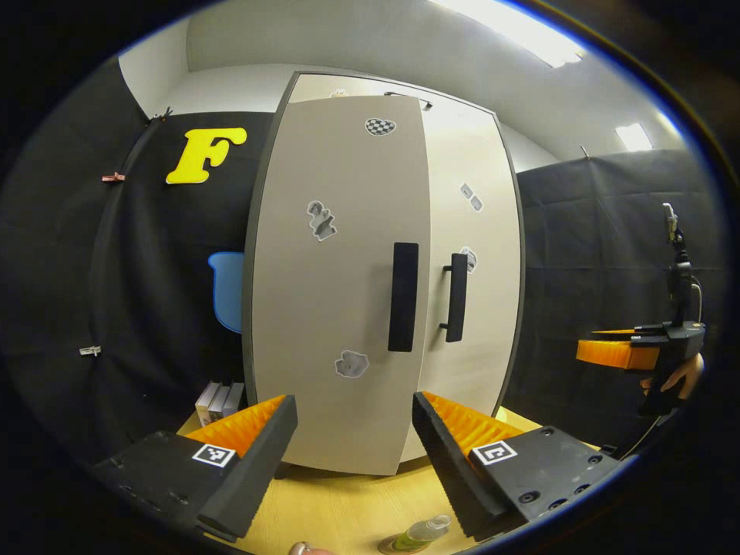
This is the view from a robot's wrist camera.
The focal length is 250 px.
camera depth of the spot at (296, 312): 33.0 centimetres
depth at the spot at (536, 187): 99.3 centimetres
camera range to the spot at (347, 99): 33.6 centimetres
